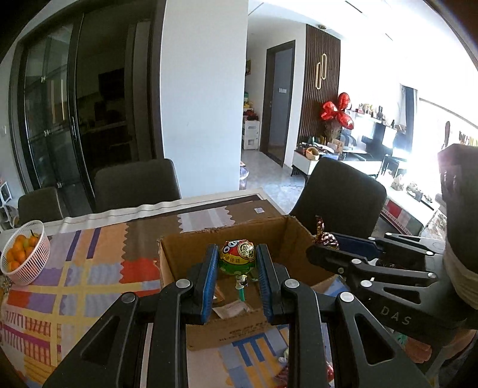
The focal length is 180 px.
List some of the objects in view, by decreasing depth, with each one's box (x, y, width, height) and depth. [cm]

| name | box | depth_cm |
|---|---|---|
| red balloon | [321, 101, 17, 19] | 208.3 |
| red balloon | [338, 92, 12, 18] | 206.9 |
| red balloon | [337, 111, 17, 19] | 202.7 |
| black chair | [290, 158, 97, 80] | 66.0 |
| black chair | [94, 159, 87, 54] | 65.5 |
| cardboard box | [158, 216, 177, 134] | 34.5 |

